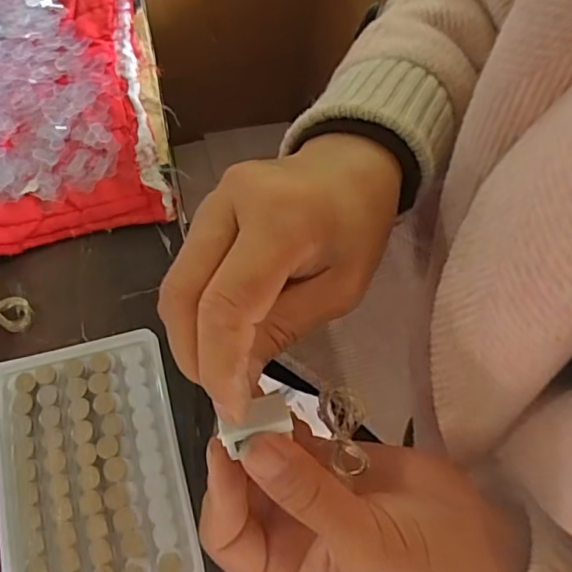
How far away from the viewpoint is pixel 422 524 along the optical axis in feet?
0.712

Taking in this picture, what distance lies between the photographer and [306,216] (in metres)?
0.199

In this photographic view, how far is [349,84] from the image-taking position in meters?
0.283

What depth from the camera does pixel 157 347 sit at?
0.317 metres

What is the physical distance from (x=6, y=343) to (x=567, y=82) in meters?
0.304

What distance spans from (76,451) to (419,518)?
16.9cm

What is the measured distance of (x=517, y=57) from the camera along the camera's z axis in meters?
0.224

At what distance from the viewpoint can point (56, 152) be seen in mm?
359

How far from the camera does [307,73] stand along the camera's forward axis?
112.7cm

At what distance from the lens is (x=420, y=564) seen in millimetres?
209

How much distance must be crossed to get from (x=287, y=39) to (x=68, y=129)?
0.766 m

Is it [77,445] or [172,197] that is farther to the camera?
[172,197]

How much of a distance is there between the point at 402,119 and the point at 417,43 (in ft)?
0.224

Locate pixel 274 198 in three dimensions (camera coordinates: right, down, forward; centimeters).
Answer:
(-0.5, -3.0, 19.4)

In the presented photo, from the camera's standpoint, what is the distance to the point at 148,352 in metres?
0.313

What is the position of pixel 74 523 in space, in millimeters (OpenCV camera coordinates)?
(-106, 117, 272)

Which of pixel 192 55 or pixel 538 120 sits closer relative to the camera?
pixel 538 120

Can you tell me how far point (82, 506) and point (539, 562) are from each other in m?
0.200

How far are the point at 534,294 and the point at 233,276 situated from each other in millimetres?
103

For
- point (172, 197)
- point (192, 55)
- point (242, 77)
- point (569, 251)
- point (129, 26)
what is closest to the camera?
point (569, 251)

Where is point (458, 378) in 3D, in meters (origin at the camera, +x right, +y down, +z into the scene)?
(0.067, 0.037, 0.243)

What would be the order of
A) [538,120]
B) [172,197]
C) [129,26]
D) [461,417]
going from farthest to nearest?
[129,26]
[172,197]
[461,417]
[538,120]

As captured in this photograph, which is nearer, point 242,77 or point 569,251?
point 569,251
